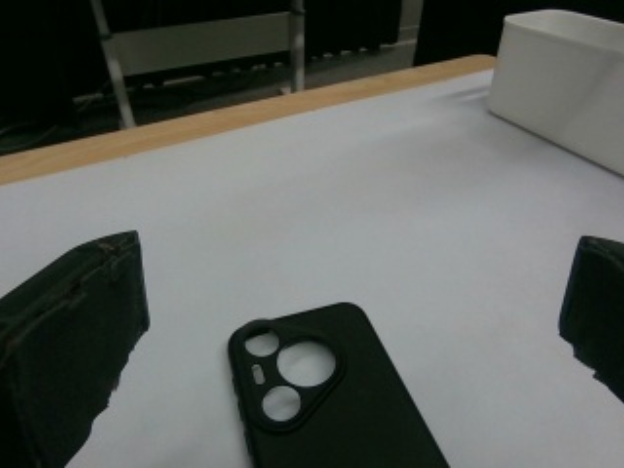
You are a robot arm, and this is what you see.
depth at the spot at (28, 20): 51 in
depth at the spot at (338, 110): 18 in
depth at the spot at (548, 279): 11 in
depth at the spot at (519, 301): 10 in
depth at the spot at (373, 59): 96 in
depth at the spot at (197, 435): 7 in
